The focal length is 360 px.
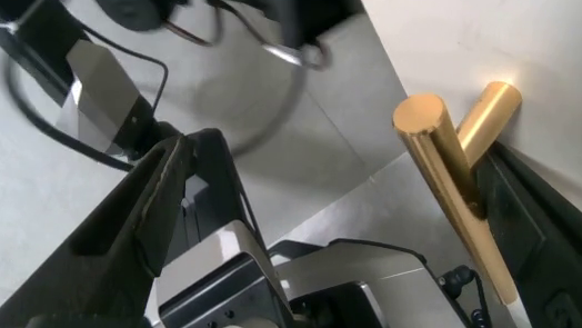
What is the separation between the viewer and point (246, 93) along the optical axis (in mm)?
673

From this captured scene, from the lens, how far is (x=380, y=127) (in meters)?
0.80

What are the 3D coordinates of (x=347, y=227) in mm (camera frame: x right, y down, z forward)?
(139, 156, 898)

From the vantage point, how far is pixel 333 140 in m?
0.80

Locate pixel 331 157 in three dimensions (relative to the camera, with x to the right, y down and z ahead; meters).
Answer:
(0.094, -0.016, 0.837)

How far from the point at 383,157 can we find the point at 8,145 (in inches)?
28.94

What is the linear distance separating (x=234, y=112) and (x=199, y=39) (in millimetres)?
160

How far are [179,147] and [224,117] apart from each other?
0.61 meters

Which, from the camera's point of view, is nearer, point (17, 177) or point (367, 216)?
point (17, 177)

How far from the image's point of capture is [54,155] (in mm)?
650

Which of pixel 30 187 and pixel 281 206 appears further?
pixel 281 206

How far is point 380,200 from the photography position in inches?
34.33

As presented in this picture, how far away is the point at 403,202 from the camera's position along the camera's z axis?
0.83 metres

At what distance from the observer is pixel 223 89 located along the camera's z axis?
2.161ft

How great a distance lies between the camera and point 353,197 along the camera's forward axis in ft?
3.04

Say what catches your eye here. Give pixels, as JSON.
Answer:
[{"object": "upright door handle", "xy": [452, 179]}]

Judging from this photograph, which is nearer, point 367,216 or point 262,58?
point 262,58

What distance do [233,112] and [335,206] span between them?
0.40 metres
